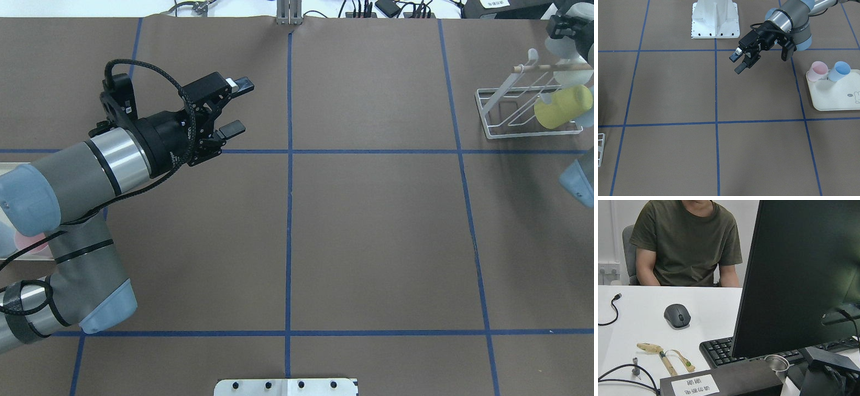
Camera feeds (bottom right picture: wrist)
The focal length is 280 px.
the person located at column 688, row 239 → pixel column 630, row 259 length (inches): 12.4
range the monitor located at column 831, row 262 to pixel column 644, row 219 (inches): 37.6
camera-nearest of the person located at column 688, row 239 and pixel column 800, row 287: pixel column 800, row 287
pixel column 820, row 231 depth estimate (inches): 16.6
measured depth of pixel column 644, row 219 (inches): 47.6
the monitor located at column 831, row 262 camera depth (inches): 18.2
